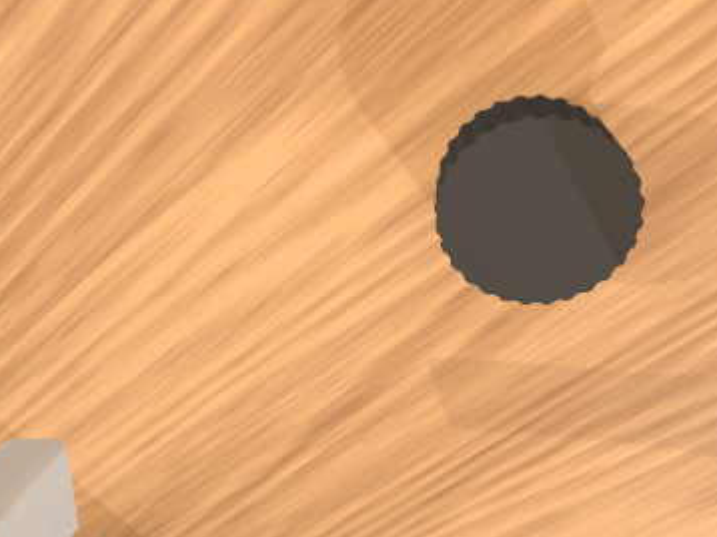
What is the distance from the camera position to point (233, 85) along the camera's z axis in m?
0.107

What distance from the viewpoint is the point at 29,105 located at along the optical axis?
0.372ft

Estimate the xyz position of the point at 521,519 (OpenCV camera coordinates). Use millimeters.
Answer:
(36, 55, 144)

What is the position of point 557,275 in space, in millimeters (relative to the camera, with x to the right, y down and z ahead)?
(32, 1, 100)

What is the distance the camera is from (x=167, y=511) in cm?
15.7

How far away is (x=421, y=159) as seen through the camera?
10.8cm

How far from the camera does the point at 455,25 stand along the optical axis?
3.81 inches

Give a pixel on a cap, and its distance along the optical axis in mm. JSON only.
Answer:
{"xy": [537, 201], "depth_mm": 95}

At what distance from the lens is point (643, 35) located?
0.094 meters

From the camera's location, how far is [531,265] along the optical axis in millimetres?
100

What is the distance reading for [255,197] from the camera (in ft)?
0.380
